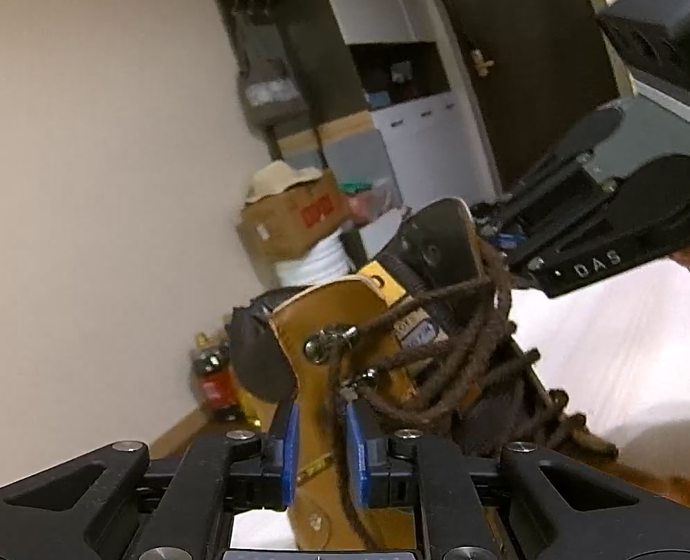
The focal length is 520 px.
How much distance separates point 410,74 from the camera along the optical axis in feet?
10.859

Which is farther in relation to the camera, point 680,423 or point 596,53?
point 596,53

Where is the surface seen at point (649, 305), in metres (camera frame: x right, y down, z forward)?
(0.273, 0.022, 0.406)

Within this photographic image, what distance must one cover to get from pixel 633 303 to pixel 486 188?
3345 millimetres

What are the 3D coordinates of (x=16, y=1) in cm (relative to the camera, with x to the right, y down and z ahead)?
(-119.9, -104.8, 142.9)

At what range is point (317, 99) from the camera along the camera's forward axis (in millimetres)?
2600

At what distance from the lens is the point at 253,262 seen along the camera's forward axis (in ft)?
7.682

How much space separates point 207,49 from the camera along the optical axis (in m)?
2.182

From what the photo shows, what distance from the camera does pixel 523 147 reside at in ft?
11.138

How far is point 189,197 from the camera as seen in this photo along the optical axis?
2073 mm

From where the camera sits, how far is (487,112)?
11.242ft

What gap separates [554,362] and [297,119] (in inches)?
94.04

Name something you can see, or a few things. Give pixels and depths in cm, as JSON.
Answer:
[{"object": "white table", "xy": [661, 369], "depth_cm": 32.2}]

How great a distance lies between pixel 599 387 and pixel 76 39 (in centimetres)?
205.0

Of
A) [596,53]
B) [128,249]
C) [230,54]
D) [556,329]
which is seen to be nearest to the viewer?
[556,329]

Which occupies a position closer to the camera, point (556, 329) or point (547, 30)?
point (556, 329)

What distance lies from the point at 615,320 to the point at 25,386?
1707 millimetres

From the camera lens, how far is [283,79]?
7.708 feet
